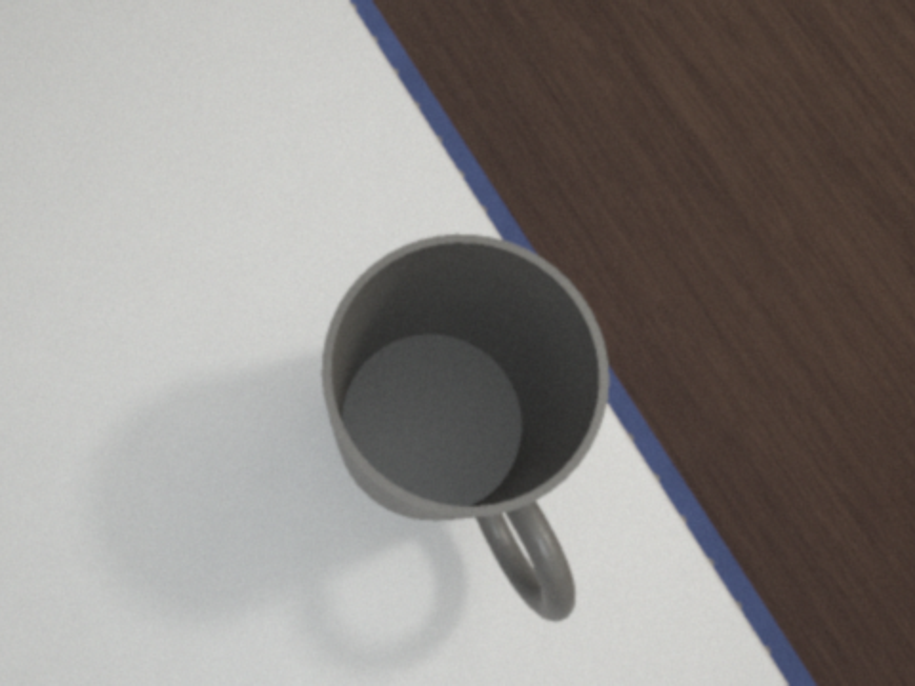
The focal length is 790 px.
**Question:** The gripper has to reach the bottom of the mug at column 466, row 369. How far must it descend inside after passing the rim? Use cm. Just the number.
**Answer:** 10.0

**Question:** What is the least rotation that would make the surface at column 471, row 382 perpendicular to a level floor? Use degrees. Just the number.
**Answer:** 90

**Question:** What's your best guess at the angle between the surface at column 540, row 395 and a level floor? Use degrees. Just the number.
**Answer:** 89

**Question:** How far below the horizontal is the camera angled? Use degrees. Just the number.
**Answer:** 74

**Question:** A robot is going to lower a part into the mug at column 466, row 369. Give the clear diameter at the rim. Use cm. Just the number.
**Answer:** 7.6

